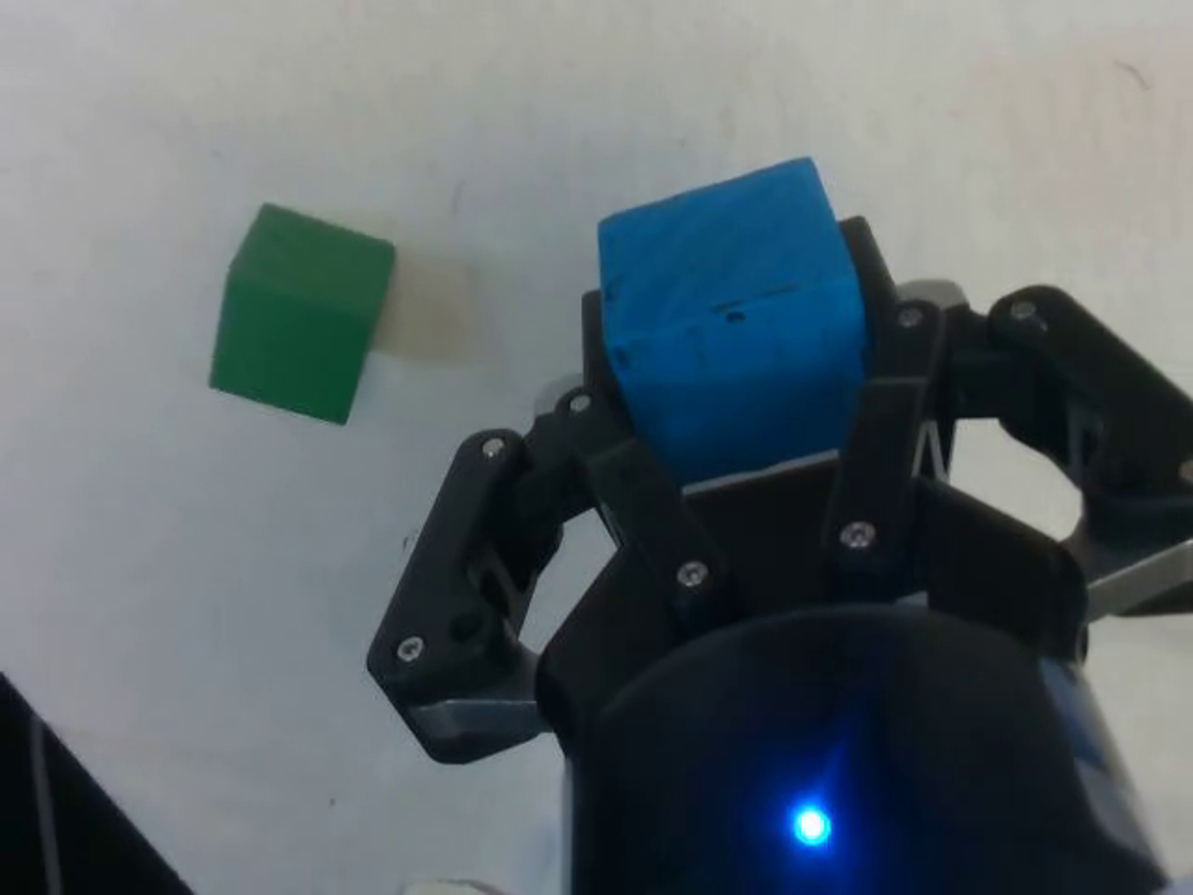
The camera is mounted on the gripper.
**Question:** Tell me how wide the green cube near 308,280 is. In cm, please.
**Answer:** The span of the green cube near 308,280 from edge to edge is 4.9 cm.

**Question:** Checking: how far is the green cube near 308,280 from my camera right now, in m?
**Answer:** Relative to the camera, the green cube near 308,280 sits at a depth of 0.383 m.

